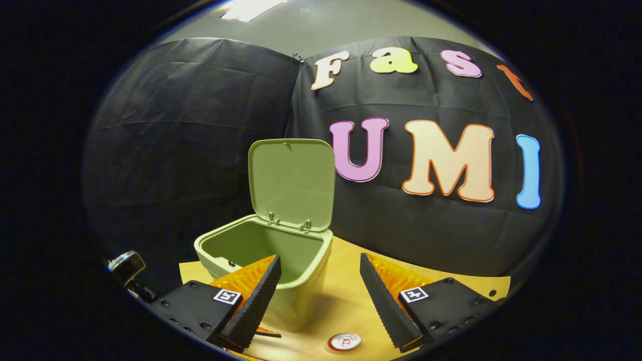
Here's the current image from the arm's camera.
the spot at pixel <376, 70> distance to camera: 55.8 centimetres
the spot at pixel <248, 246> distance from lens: 33.6 centimetres
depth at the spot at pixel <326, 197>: 29.5 centimetres
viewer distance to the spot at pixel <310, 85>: 87.5 centimetres
